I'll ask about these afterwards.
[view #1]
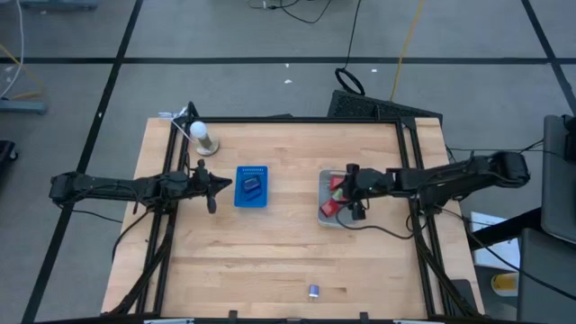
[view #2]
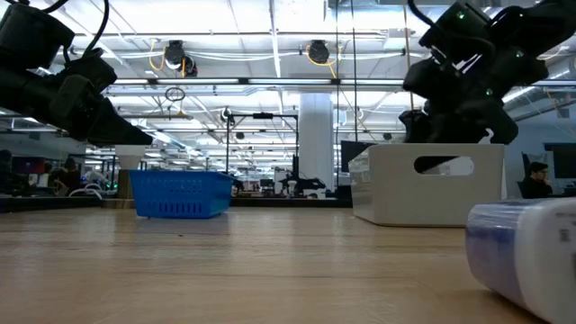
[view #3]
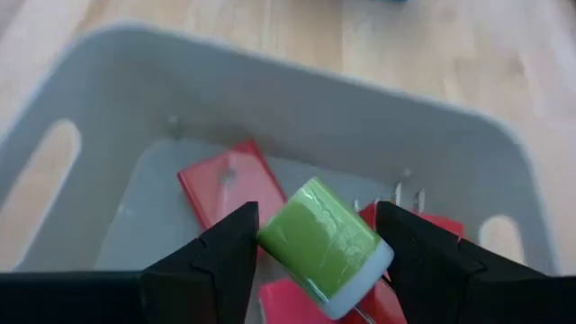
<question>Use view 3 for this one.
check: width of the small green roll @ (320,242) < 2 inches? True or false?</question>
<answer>True.</answer>
